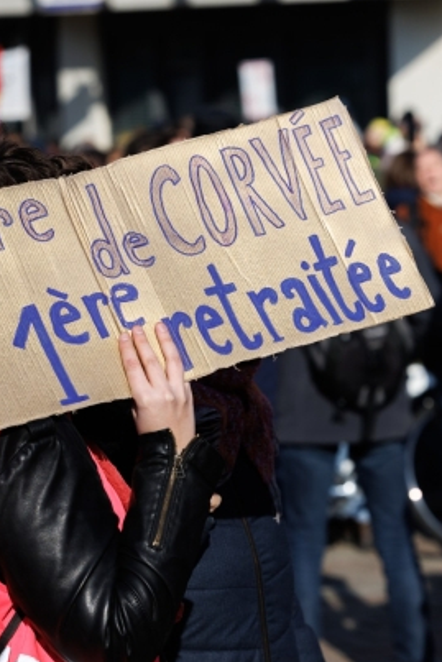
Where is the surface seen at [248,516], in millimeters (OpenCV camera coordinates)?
(48, 320, 2674)

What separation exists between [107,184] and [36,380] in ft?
1.03

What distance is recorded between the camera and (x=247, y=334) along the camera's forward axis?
2.33m

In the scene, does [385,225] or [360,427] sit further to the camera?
[360,427]

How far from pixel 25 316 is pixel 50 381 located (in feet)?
0.33

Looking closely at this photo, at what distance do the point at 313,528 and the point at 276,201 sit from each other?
10.5ft

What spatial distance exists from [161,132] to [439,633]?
7.71 feet

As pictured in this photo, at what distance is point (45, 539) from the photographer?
6.88ft

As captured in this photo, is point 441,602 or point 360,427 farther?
point 441,602

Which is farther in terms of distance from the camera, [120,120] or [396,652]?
[120,120]

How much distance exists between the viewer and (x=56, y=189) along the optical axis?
7.51 feet

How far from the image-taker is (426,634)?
5.39 m

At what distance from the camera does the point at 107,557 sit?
215cm

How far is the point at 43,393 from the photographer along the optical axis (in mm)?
2214

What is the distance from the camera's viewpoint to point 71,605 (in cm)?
210

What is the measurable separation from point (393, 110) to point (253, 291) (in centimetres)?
2060

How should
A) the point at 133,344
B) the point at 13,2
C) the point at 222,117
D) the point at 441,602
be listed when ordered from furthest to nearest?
the point at 13,2
the point at 441,602
the point at 222,117
the point at 133,344

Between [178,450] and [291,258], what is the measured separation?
35 cm

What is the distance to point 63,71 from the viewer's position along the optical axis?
2564cm

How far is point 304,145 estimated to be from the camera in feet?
7.87

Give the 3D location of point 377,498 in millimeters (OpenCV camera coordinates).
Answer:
(548, 589, 5459)

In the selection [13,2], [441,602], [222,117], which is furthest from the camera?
[13,2]

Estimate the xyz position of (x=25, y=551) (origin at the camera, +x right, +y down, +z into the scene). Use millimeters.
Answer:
(-265, 299, 2095)
